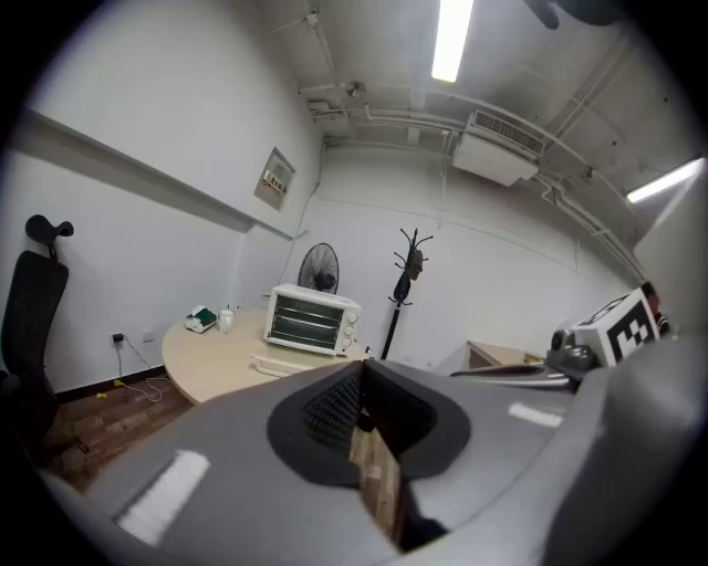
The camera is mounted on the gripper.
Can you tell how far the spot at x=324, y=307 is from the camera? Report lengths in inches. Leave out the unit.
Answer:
30.5
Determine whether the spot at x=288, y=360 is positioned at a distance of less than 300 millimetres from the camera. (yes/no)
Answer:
no
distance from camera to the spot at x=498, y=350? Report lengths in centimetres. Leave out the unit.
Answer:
144.8
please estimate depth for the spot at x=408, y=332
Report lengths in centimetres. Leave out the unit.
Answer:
187.1
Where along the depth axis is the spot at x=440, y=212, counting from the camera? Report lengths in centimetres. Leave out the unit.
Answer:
188.8
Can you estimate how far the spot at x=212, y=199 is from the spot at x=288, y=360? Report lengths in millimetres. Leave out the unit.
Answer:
1307
